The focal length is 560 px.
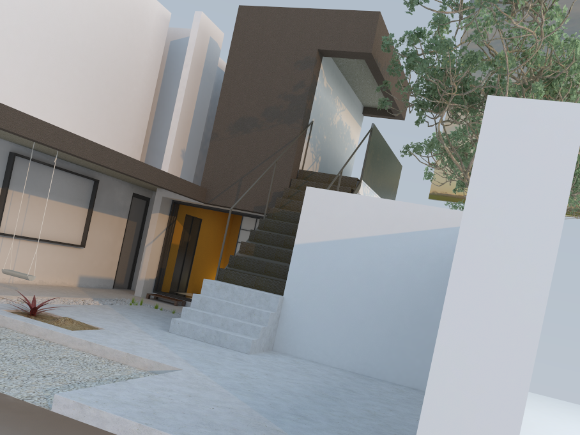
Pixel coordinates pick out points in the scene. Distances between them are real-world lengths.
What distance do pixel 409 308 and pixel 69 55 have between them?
699 centimetres

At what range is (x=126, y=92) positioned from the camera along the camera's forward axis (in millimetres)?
11130

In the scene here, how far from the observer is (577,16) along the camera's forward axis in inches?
786

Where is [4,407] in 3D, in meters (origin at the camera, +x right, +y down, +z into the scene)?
(-2.76, 1.83, 5.37)

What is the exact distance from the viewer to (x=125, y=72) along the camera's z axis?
11037mm

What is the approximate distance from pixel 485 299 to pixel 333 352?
452 cm

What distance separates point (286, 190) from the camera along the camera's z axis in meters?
9.80

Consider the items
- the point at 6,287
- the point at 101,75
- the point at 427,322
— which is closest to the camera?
the point at 427,322

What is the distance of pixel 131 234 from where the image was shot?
11993mm

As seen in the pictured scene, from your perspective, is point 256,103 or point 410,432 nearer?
point 410,432

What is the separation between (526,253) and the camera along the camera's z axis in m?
2.81

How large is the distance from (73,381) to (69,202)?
628cm

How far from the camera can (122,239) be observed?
1172 cm

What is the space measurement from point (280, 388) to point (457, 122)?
6.27 m

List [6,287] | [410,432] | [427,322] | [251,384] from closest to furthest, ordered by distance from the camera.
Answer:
[410,432] → [251,384] → [427,322] → [6,287]

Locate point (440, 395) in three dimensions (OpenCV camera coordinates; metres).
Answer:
(0.78, 0.92, 2.84)

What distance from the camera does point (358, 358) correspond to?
702 centimetres

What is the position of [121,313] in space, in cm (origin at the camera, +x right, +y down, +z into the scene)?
(-237, 136, 792)

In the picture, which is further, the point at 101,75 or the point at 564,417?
the point at 564,417

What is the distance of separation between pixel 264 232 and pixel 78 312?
295 centimetres

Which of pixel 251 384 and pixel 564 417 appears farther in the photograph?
pixel 564 417

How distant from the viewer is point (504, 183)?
9.53 feet

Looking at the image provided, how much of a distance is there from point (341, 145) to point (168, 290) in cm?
485
